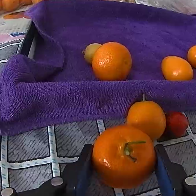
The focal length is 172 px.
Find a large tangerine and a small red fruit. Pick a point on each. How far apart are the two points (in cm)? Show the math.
Large tangerine: at (124, 157), depth ≈ 9.3 cm
Small red fruit: at (177, 124), depth ≈ 13.8 cm
Offset across the image ≈ 4.6 cm
Depth offset = 13.8 − 9.3 = 4.5 cm
Total distance = √(offset across the image² + depth offset²) = √(4.6² + 4.5²) = 6.4 cm
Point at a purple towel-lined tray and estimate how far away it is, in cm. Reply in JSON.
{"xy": [76, 93], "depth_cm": 11.7}
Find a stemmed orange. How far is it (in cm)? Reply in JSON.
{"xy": [146, 119], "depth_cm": 12.5}
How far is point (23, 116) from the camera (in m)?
0.113
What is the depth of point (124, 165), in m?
0.092
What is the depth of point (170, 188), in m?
0.074
